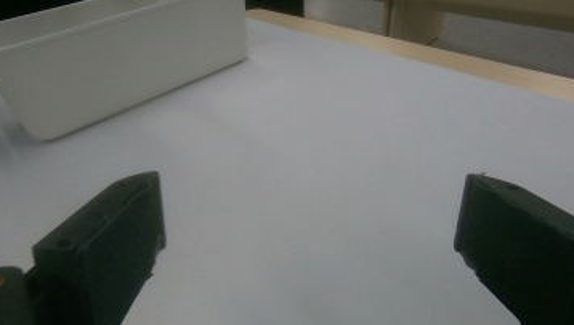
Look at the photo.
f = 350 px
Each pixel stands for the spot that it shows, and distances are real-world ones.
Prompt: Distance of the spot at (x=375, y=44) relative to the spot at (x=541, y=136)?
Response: 0.282m

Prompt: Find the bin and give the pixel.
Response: (x=121, y=52)

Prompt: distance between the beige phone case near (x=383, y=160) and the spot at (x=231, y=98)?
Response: I don't see any beige phone case in this image.

